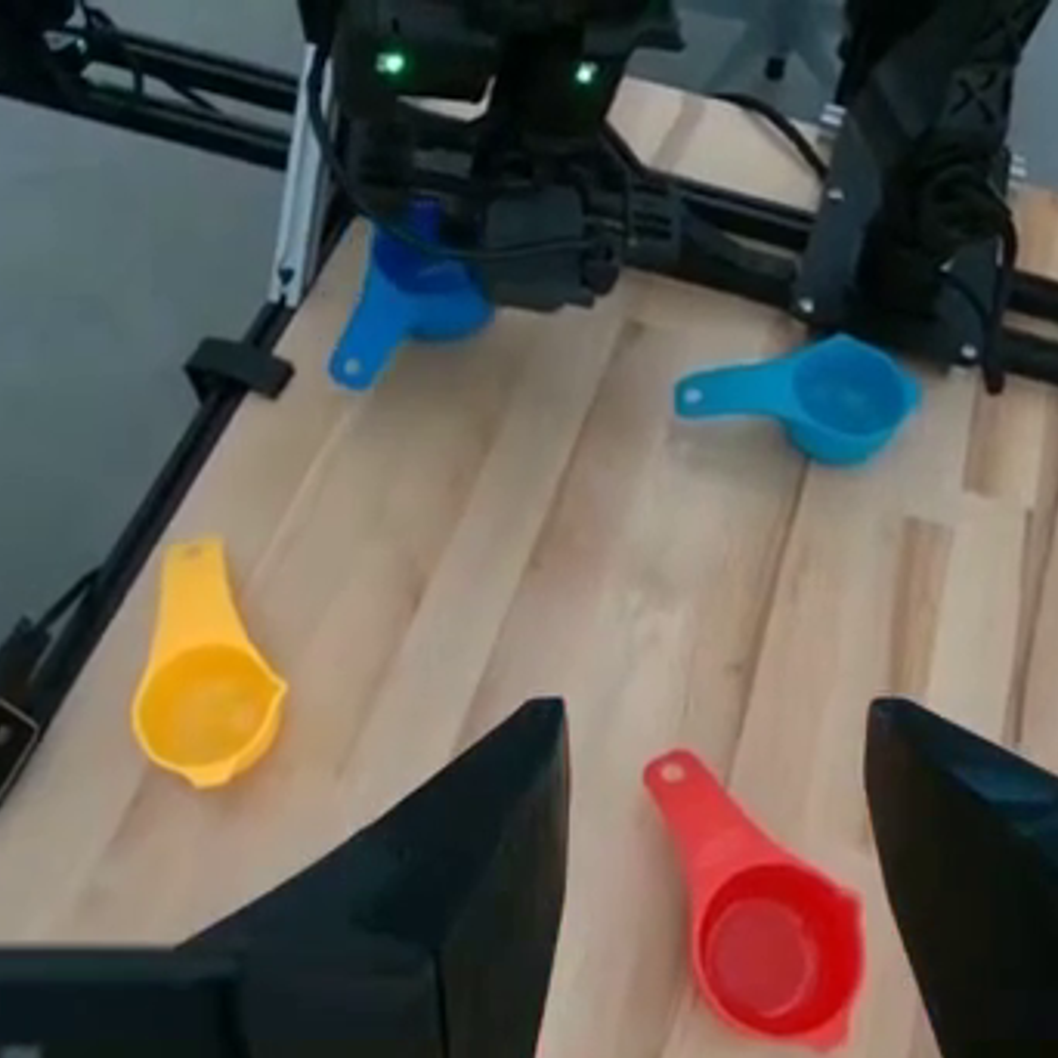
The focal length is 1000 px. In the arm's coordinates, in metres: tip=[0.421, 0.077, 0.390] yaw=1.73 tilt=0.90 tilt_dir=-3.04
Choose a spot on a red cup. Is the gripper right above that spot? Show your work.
Red cup: at (778, 923)
Spot straight below the gripper: (588, 1050)
Gap right in the picture ≈ 0.087 m
Gap up in the picture ≈ 0.054 m
Picture right, in the arm's axes = (cos(yaw), sin(yaw)) = (cos(1.73), sin(1.73)) = (-0.159, 0.987)
Picture up, in the arm's axes = (-sin(yaw), cos(yaw)) = (-0.987, -0.159)
Move = gap right * picture right + gap up * picture up = 0.087 * (-0.159, 0.987) + 0.054 * (-0.987, -0.159) = (-0.067, 0.077) m
Target = tip + move = (0.421, 0.077) + (-0.067, 0.077) = (0.354, 0.154) m
Length of the move = sqrt((-0.067)^2 + 0.077^2) = 0.102 m
Lined up (within 0.02 m)? 0.102 >= 0.02, so no
